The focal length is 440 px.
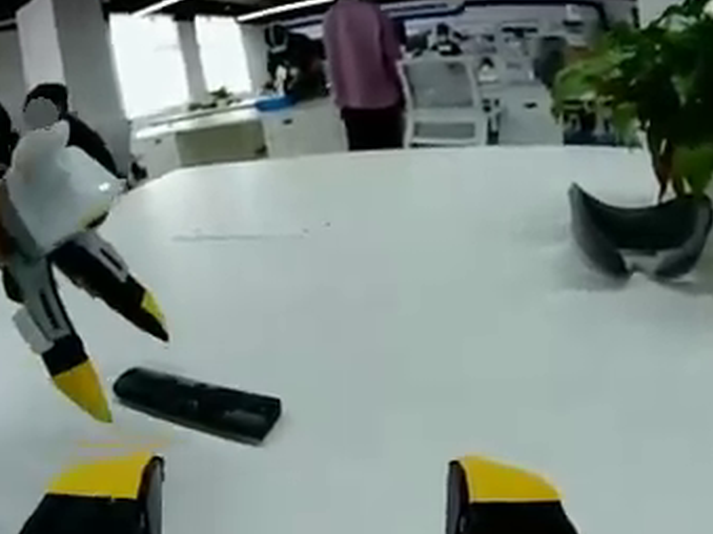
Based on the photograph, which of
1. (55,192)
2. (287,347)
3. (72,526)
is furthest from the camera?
(287,347)

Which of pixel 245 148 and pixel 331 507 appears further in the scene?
pixel 245 148

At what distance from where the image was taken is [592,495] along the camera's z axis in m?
0.217

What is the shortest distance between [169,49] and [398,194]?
4.341 meters

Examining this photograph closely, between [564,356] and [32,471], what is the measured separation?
0.434 metres

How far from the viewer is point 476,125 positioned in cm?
204.0

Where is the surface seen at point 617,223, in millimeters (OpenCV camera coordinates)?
(286, -42, 424)

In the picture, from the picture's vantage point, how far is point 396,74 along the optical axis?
2.100 metres

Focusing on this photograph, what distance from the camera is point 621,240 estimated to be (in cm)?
41.9

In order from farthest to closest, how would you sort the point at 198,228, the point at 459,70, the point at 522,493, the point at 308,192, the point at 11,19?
the point at 11,19 → the point at 459,70 → the point at 308,192 → the point at 198,228 → the point at 522,493

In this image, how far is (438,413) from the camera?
0.303m

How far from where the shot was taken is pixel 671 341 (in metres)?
0.322

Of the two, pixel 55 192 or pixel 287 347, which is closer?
pixel 55 192

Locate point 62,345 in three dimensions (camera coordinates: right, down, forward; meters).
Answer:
(-0.194, 0.056, 0.247)

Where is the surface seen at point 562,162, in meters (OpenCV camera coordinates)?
(0.433, -0.208, 0.837)

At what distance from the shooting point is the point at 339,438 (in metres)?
0.290

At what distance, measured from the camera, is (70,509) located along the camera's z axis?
0.068 metres

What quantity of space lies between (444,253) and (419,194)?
23.1 cm

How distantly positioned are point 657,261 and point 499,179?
1.350ft

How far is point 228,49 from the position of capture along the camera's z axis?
4.229 meters

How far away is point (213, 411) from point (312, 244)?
32.9cm

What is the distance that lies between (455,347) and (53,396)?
369 mm

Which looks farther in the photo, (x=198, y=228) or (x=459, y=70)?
(x=459, y=70)
